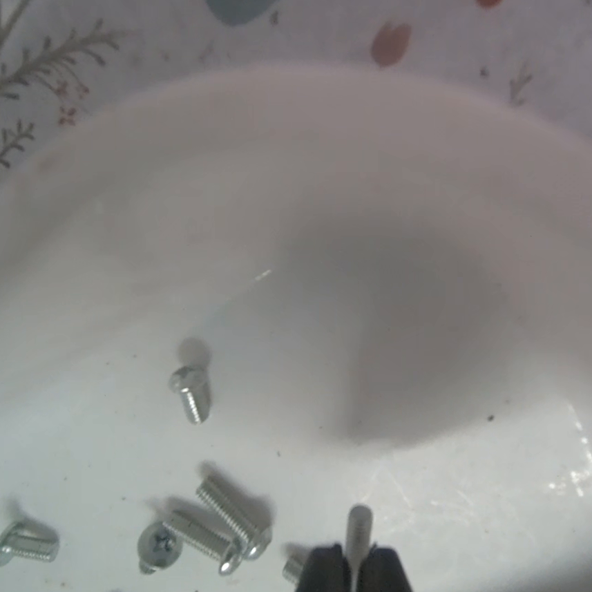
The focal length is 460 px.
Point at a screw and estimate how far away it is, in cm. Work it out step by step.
Pixel: (213, 495)
Opposite edges: (197, 489), (264, 549)
Size in pixels = √((264 − 197)² + (549 − 489)²) = 90 px
Real size ≈ 2.4 cm
Distance = focal length × real size / size in pixels = 460 × 2.4 / 90 = 12.3 cm
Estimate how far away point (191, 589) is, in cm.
14.0
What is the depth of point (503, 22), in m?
0.09
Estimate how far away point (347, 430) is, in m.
0.12
